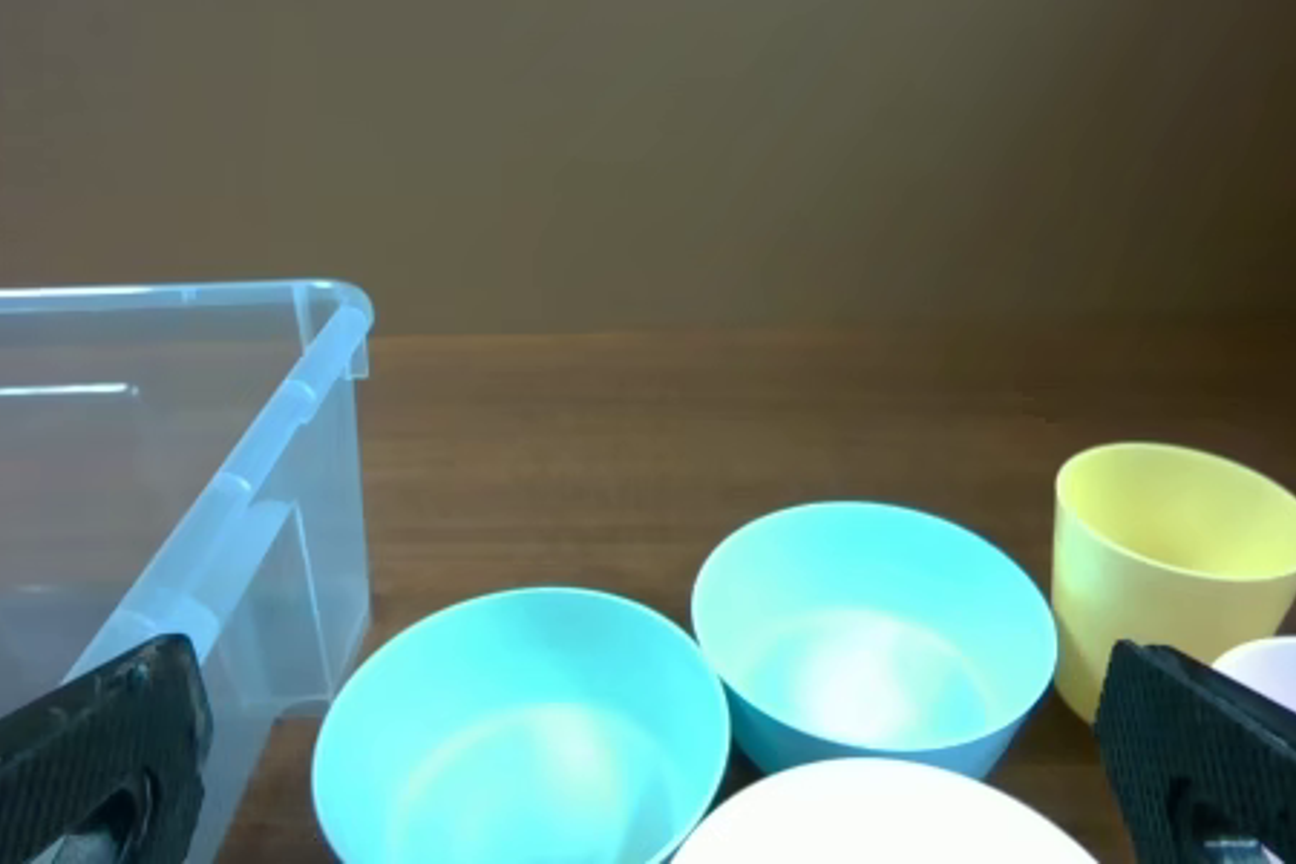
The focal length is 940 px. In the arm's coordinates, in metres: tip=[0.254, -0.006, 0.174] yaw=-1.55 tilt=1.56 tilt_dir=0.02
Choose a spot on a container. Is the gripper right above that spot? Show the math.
Container: at (87, 442)
Going straight down, the gripper lands: below the picture
Gap right in the picture ≈ -0.232 m
Gap up in the picture ≈ 0.238 m
Picture right, in the arm's axes = (cos(yaw), sin(yaw)) = (cos(-1.55), sin(-1.55)) = (0.021, -1.000)
Picture up, in the arm's axes = (-sin(yaw), cos(yaw)) = (1.000, 0.021)
Move = gap right · picture right + gap up · picture up = -0.232 · (0.021, -1.000) + 0.238 · (1.000, 0.021) = (0.233, 0.237) m
Target = tip + move = (0.254, -0.006) + (0.233, 0.237) = (0.487, 0.231) m
Distance to move = √(0.233² + 0.237²) = 0.332 m
Lined up (within 0.02 m)? 0.332 ≥ 0.02, so no
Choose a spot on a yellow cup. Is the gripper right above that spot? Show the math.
Yellow cup: at (1188, 537)
Going straight down, the gripper lands: below the picture
Gap right in the picture ≈ 0.183 m
Gap up in the picture ≈ 0.205 m
Picture right, in the arm's axes = (cos(yaw), sin(yaw)) = (cos(-1.55), sin(-1.55)) = (0.021, -1.000)
Picture up, in the arm's axes = (-sin(yaw), cos(yaw)) = (1.000, 0.021)
Move = gap right · picture right + gap up · picture up = 0.183 · (0.021, -1.000) + 0.205 · (1.000, 0.021) = (0.209, -0.179) m
Target = tip + move = (0.254, -0.006) + (0.209, -0.179) = (0.463, -0.185) m
Distance to move = √(0.209² + (-0.179)²) = 0.275 m
Lined up (within 0.02 m)? 0.275 ≥ 0.02, so no
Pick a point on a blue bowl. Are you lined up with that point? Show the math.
Blue bowl: at (522, 744)
Going straight down, the gripper lands: below the picture
Gap right in the picture ≈ -0.056 m
Gap up in the picture ≈ 0.158 m
Picture right, in the arm's axes = (cos(yaw), sin(yaw)) = (cos(-1.55), sin(-1.55)) = (0.021, -1.000)
Picture up, in the arm's axes = (-sin(yaw), cos(yaw)) = (1.000, 0.021)
Move = gap right · picture right + gap up · picture up = -0.056 · (0.021, -1.000) + 0.158 · (1.000, 0.021) = (0.157, 0.059) m
Target = tip + move = (0.254, -0.006) + (0.157, 0.059) = (0.411, 0.053) m
Distance to move = √(0.157² + 0.059²) = 0.168 m
Lined up (within 0.02 m)? 0.168 ≥ 0.02, so no
